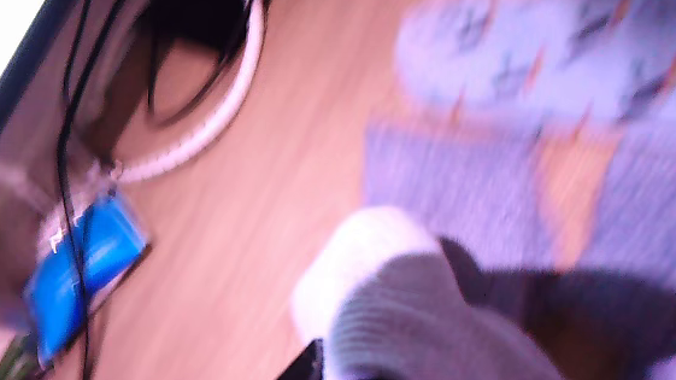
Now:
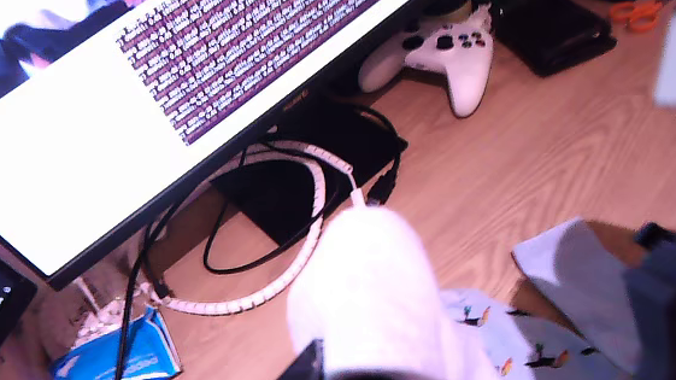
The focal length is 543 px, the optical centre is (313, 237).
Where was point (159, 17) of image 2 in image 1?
out of view
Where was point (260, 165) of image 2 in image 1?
out of view
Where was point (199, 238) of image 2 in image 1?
[139, 95]
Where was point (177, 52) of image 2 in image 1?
out of view
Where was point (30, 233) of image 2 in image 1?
out of view
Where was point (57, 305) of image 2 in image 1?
[12, 222]
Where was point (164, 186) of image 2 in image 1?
[29, 18]
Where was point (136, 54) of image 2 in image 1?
out of view
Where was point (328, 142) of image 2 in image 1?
out of view
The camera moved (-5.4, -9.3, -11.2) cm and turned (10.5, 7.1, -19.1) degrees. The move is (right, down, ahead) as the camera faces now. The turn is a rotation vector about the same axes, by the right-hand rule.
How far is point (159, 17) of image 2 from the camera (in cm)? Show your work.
In image 1: out of view, so can't triangulate
Estimated depth ≈ 39.8 cm
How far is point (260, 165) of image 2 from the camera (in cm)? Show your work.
In image 1: out of view, so can't triangulate
Estimated depth ≈ 61.8 cm
